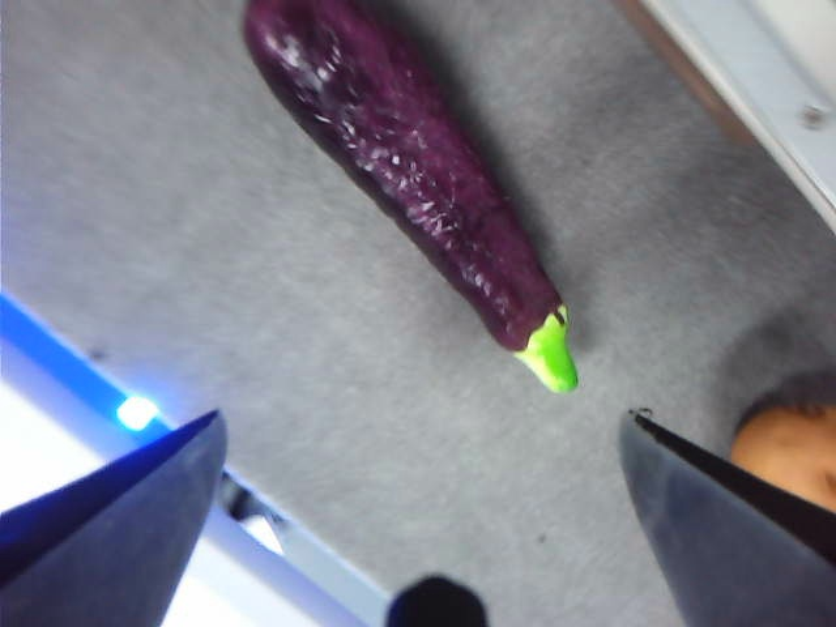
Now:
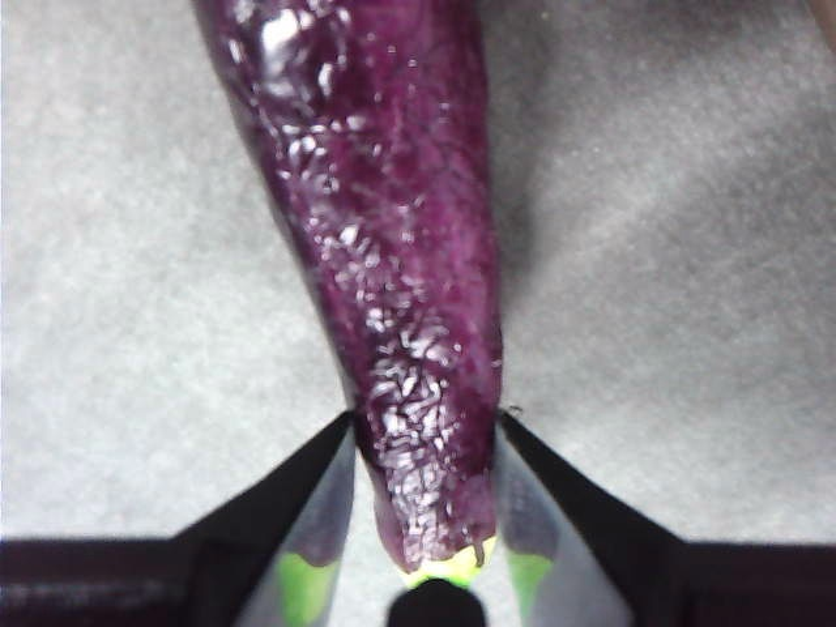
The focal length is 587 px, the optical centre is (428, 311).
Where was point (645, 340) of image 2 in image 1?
[566, 213]
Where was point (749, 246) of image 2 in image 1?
[616, 143]
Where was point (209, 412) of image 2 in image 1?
[296, 298]
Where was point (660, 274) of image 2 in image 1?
[566, 168]
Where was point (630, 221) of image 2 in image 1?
[541, 136]
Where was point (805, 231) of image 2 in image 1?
[648, 129]
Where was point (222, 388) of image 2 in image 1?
[304, 280]
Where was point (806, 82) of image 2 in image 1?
[627, 40]
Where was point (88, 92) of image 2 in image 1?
[216, 98]
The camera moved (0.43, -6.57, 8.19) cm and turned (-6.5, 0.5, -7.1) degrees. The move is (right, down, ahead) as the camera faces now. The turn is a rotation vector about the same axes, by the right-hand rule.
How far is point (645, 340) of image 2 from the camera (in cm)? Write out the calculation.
Same point in image 1: (566, 213)
Lens distortion: small
With the camera's turn undone = (566, 213) rotated by (6.5, -0.5, 7.1) degrees = (579, 162)
Parallax in y = 162 - 340 = -178 px
Pixels from centre = 162 - 311 = -149 px
Depth = (focal length · move down - pixels from centre · move ahead) / parallax = (587 · (-6.57) - (-149) · 8.19) / (-178) = (-3856.59 - (-1220.31)) / (-178) = -2636.28 / (-178) = 14.8 cm
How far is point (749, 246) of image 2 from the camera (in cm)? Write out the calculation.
Same point in image 1: (616, 143)
Lens distortion: small
With the camera's turn undone = (616, 143) rotated by (6.5, -0.5, 7.1) degrees = (642, 95)
Parallax in y = 95 - 246 = -151 px
Pixels from centre = 95 - 311 = -216 px
Depth = (focal length · move down - pixels from centre · move ahead) / parallax = (587 · (-6.57) - (-216) · 8.19) / (-151) = (-3856.59 - (-1769.04)) / (-151) = -2087.55 / (-151) = 13.8 cm
